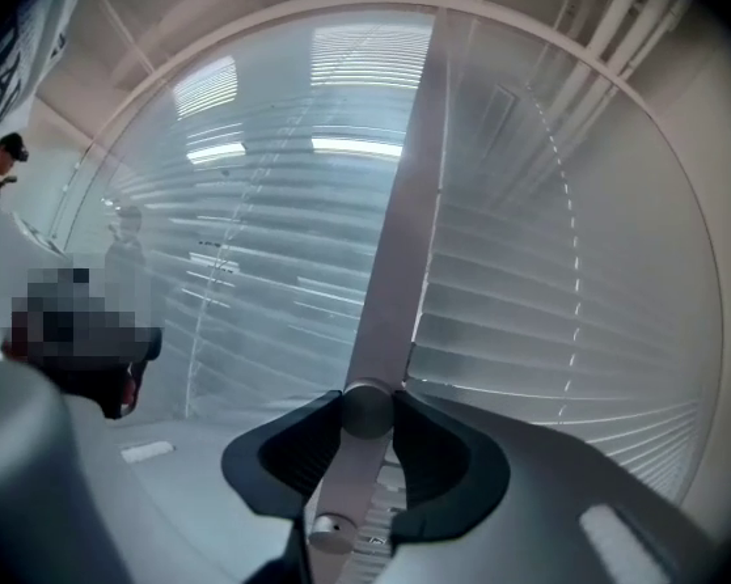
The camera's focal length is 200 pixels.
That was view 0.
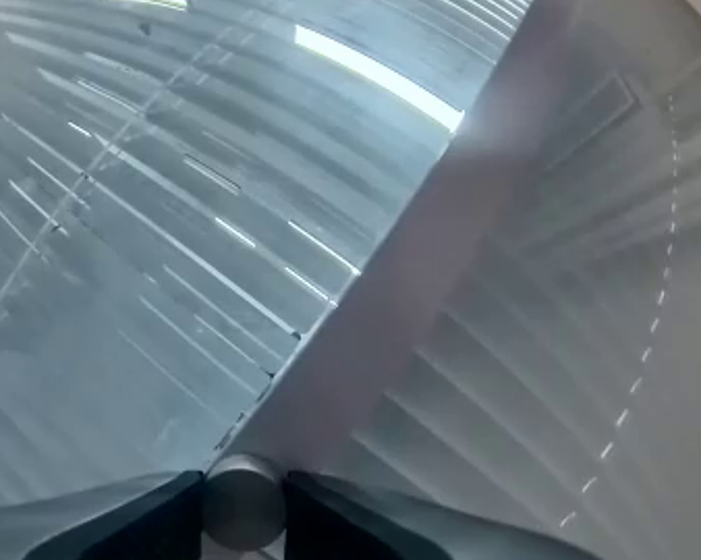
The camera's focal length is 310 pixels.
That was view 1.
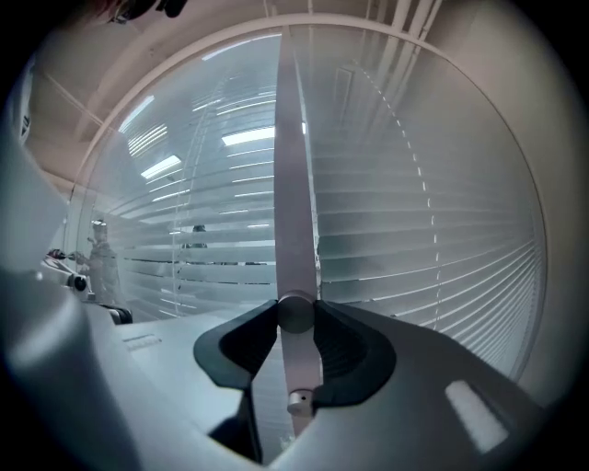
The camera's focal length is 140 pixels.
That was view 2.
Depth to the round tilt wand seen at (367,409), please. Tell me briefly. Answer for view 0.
Around 98 millimeters.
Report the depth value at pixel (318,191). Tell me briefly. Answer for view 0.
Roughly 201 millimeters from the viewpoint.
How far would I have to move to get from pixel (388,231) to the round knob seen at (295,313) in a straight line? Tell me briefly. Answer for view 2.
I'd say 145 millimeters.
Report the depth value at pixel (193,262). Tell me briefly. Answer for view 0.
I'd estimate 199 millimeters.
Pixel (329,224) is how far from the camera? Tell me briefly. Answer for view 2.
The camera is 165 millimeters from pixel (329,224).
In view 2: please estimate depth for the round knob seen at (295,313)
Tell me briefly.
Roughly 99 millimeters.
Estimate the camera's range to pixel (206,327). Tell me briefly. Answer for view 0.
181 millimeters.
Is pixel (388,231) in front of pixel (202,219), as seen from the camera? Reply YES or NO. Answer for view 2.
YES
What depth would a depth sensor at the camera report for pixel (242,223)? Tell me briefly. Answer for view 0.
Roughly 202 millimeters.
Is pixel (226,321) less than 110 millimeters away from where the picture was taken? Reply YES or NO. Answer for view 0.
NO
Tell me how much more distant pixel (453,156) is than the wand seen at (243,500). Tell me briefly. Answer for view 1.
Close to 68 millimeters.
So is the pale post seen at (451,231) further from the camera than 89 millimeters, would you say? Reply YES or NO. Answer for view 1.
YES
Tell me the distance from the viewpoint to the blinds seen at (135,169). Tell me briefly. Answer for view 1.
Roughly 164 millimeters from the viewpoint.
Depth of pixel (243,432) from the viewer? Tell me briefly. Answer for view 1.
Roughly 108 millimeters.
